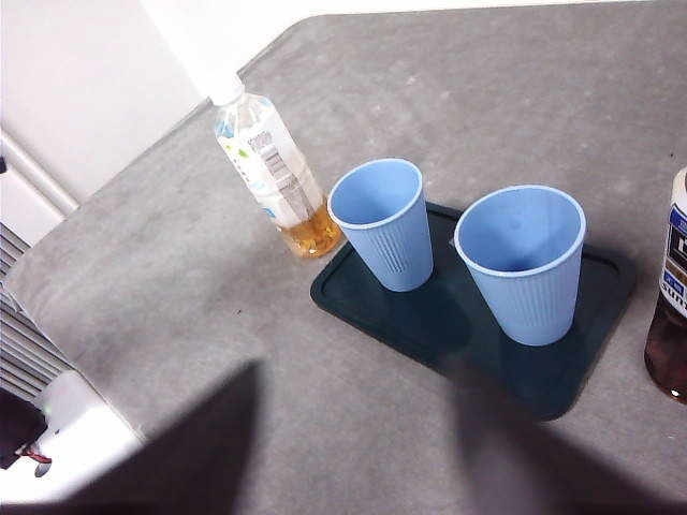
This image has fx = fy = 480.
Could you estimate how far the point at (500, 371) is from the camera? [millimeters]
Approx. 382 millimeters
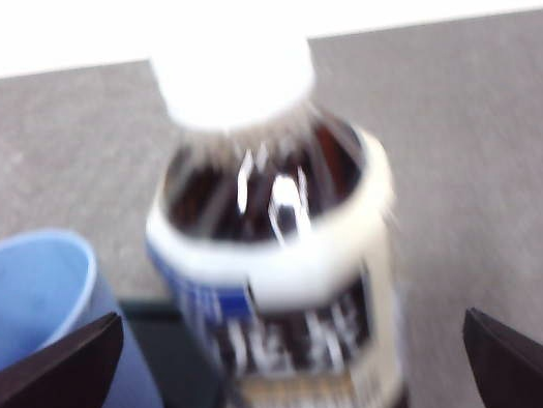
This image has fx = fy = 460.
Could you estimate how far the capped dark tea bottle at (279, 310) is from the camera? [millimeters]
Approx. 107 millimeters
